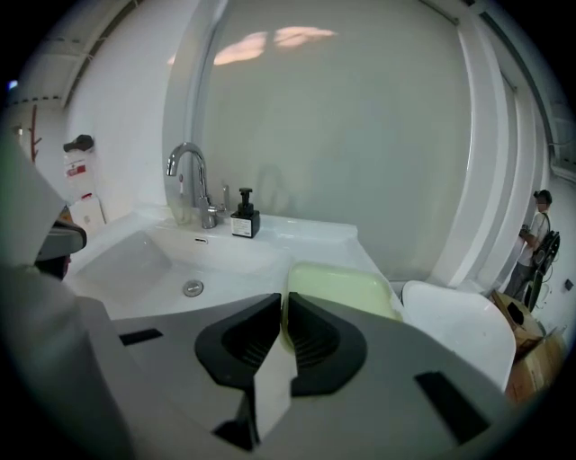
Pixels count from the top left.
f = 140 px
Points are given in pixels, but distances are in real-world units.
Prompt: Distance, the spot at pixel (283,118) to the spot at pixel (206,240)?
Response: 53.2cm.

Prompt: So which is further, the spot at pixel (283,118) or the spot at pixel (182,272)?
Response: The spot at pixel (283,118).

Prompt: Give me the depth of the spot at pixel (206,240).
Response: 38.7cm.

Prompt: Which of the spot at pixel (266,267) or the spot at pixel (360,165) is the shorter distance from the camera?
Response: The spot at pixel (266,267).

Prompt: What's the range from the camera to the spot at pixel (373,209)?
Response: 55.2cm.

